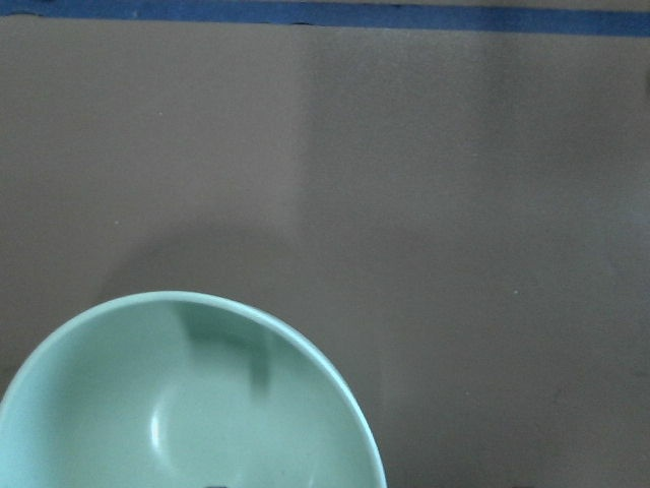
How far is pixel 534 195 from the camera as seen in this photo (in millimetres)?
190

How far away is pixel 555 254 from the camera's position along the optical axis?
0.620 feet

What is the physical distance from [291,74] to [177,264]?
0.10m

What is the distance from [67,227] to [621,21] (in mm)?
252

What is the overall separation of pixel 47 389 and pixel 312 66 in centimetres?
16.2

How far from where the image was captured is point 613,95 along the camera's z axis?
0.610ft

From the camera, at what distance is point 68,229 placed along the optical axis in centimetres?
21.6

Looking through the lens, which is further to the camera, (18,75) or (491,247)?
(18,75)

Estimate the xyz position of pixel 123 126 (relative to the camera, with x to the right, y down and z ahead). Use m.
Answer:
(-0.092, -0.052, 0.213)

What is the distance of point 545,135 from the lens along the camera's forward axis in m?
0.19

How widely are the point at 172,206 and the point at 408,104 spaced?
112 millimetres

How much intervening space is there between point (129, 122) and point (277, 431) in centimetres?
14.9

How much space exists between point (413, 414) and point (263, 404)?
0.06m

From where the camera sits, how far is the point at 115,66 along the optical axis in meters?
0.21

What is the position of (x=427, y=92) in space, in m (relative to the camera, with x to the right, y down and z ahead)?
(0.042, -0.062, 0.195)

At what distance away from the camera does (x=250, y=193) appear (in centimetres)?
20.5

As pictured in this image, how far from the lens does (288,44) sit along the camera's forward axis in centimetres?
20.3

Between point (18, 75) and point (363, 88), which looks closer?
point (363, 88)

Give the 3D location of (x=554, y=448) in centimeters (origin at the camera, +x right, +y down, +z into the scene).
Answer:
(9.2, 8.3, 18.9)

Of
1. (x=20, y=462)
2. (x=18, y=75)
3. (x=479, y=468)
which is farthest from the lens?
(x=18, y=75)

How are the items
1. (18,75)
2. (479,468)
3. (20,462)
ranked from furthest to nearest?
1. (18,75)
2. (479,468)
3. (20,462)

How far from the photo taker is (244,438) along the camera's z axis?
0.19 metres

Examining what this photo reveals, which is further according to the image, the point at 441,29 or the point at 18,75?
the point at 18,75
